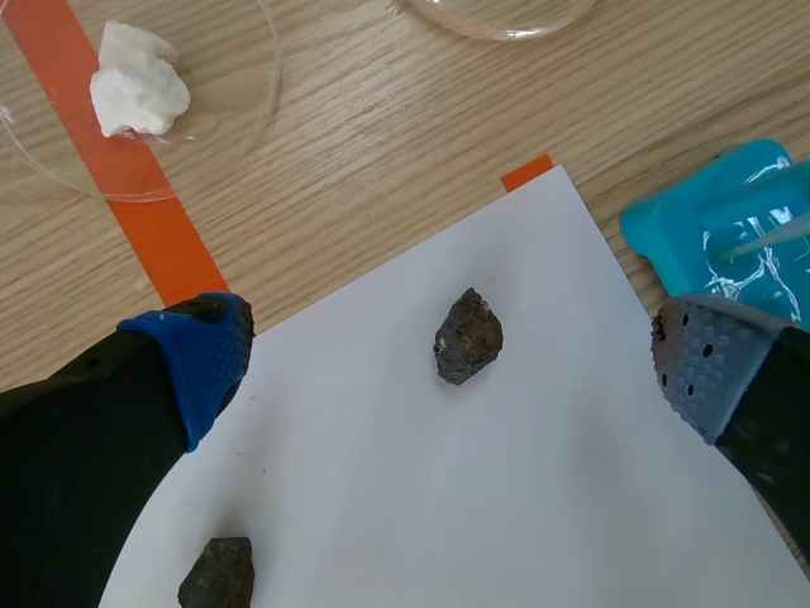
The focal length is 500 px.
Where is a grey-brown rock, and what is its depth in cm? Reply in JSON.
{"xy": [217, 574], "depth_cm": 13.8}
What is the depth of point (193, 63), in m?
0.163
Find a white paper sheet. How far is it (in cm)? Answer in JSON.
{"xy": [418, 507], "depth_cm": 15.9}
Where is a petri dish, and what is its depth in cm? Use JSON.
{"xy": [246, 114], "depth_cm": 16.4}
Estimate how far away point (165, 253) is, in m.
0.158
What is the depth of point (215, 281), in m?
0.159
